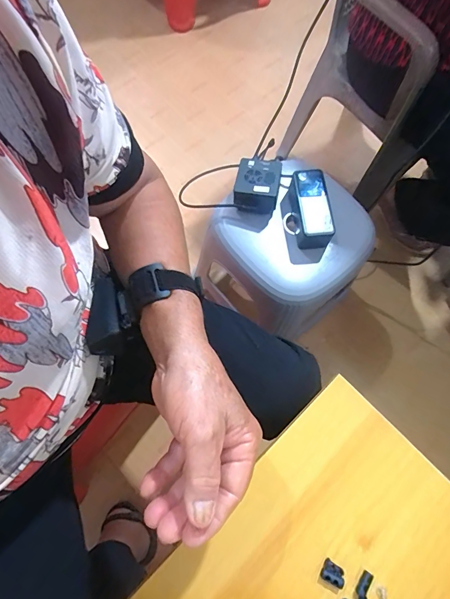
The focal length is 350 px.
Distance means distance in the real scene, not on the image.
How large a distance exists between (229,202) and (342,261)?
22.7 centimetres

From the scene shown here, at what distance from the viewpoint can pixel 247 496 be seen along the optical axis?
0.996 ft

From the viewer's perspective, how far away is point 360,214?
607 mm

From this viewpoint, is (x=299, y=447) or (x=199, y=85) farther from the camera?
(x=199, y=85)

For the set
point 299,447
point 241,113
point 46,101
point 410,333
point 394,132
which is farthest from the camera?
point 241,113

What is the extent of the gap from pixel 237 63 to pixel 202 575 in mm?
1344

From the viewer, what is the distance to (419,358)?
2.813 feet

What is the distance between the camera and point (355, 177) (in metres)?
1.07

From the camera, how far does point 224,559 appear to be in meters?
0.29

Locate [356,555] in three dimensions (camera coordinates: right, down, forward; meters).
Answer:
(0.110, 0.214, 0.290)

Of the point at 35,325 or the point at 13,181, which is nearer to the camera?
the point at 13,181

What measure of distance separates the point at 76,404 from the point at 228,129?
98.4 centimetres

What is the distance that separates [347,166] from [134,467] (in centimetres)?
101.0

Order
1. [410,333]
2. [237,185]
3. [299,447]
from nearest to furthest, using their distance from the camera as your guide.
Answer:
[299,447]
[237,185]
[410,333]

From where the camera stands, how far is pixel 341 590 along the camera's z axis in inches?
11.09

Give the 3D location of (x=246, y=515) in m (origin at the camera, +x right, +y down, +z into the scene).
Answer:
(0.018, 0.186, 0.299)

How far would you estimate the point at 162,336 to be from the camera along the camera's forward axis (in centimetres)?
26.4

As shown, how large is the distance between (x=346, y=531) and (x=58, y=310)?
29.5cm

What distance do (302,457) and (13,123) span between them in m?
0.33

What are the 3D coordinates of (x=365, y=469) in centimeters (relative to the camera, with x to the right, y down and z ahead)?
(12.7, 15.4, 31.4)

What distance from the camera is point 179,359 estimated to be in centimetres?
24.5

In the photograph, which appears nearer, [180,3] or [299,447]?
[299,447]

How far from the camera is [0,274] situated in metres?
0.19
